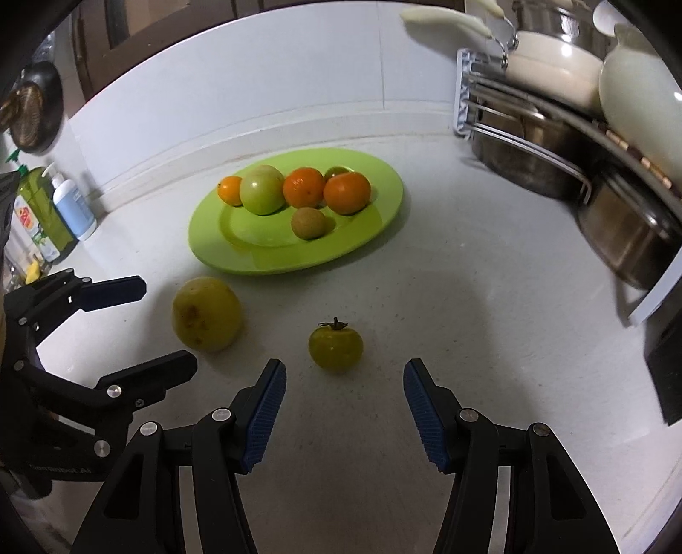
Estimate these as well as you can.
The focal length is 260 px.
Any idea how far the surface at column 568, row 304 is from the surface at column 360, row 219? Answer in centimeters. ~19.3 centimeters
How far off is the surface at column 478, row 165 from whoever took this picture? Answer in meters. ~0.301 meters
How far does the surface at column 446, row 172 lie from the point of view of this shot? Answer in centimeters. ~28.8 centimeters
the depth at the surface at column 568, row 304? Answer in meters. ~0.159 meters
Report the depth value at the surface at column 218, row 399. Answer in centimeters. ~14.2 centimeters
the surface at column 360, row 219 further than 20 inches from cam Nope
